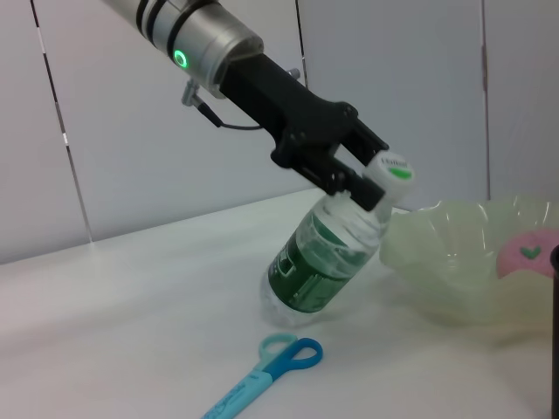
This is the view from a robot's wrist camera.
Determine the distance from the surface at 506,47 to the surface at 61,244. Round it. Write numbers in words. sixty-six centimetres
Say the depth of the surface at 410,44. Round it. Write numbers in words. sixty-six centimetres
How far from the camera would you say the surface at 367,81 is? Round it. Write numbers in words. seventy-six centimetres
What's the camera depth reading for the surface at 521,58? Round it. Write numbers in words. fifty-three centimetres
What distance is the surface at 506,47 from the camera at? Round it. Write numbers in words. fifty-four centimetres
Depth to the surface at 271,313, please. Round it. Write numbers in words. forty-nine centimetres
